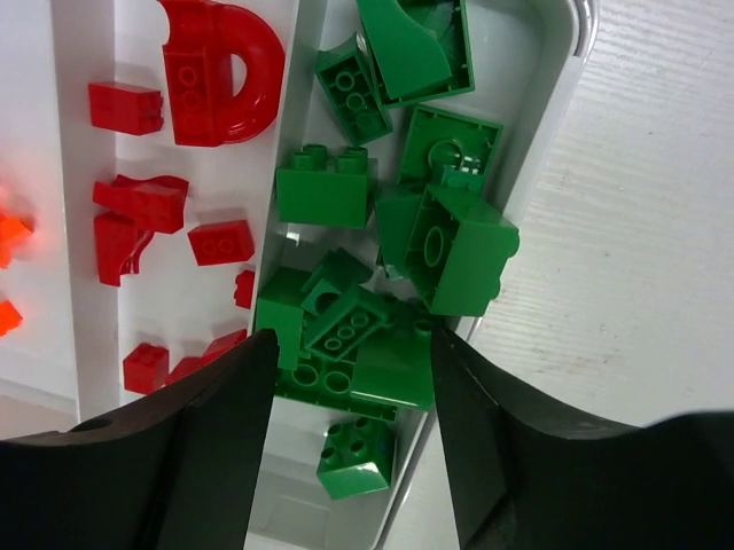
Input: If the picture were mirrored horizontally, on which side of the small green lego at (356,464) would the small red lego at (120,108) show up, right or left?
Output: right
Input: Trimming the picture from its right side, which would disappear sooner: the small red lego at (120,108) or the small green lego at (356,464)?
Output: the small green lego
